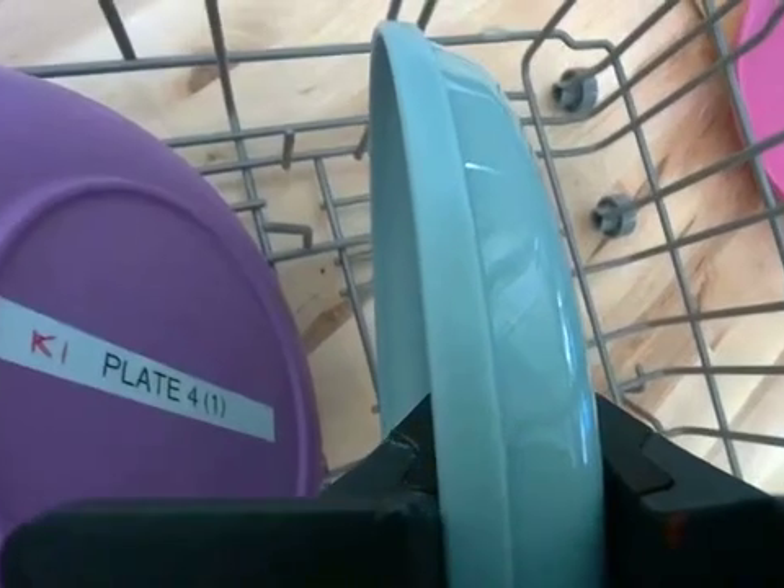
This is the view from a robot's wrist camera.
In the tool frame, the up-or-down offset from the tool line to the teal plate at (482, 311) is 3.2 centimeters up.
I need to move sideways to line up with the teal plate at (482, 311), and the move is 0.6 centimeters left.
